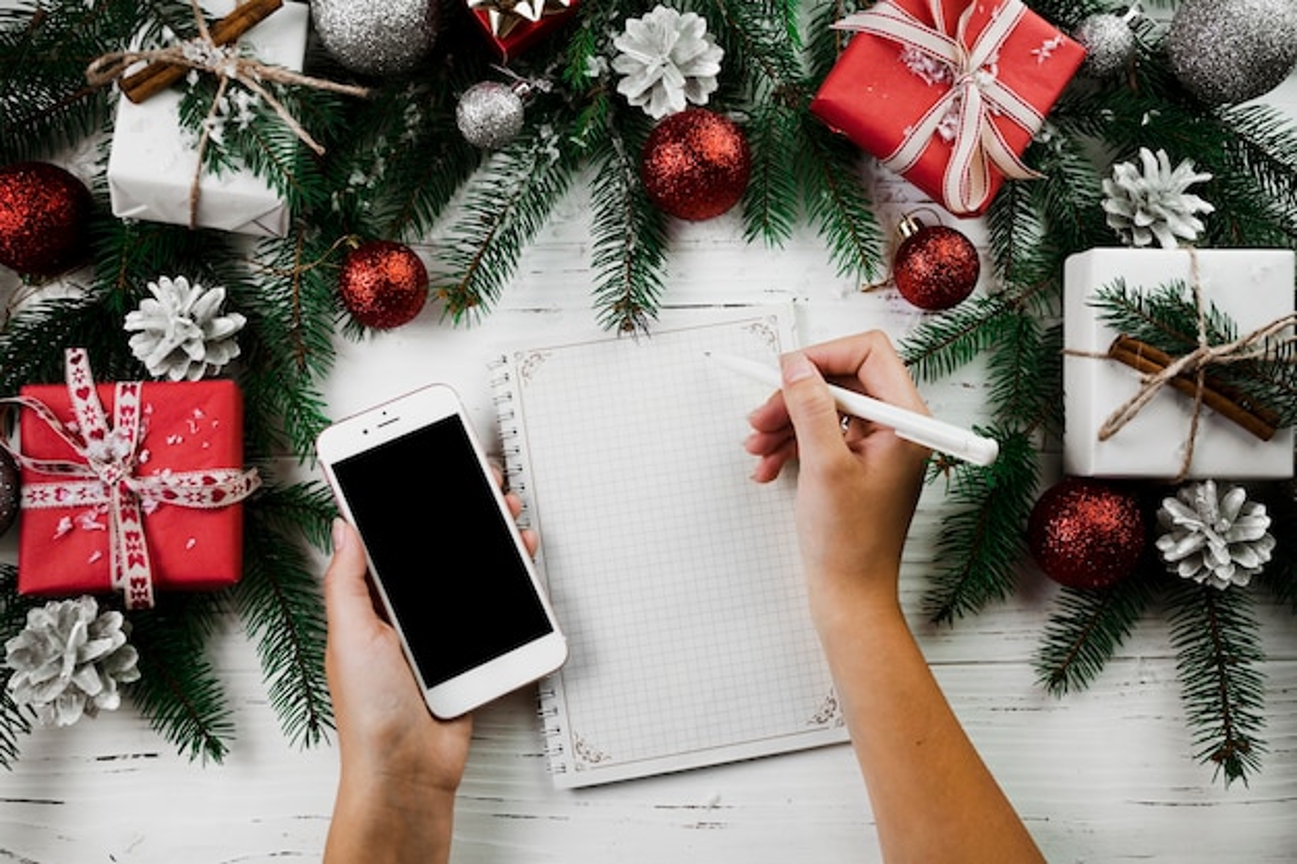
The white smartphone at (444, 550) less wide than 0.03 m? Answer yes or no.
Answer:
No.
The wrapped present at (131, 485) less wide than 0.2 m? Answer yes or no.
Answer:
Yes.
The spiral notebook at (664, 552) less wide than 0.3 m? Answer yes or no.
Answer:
Yes.
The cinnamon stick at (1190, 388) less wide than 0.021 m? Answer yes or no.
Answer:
Yes.
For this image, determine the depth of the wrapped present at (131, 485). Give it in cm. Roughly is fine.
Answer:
63 cm.
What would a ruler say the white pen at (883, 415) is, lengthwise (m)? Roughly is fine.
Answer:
0.13 m.
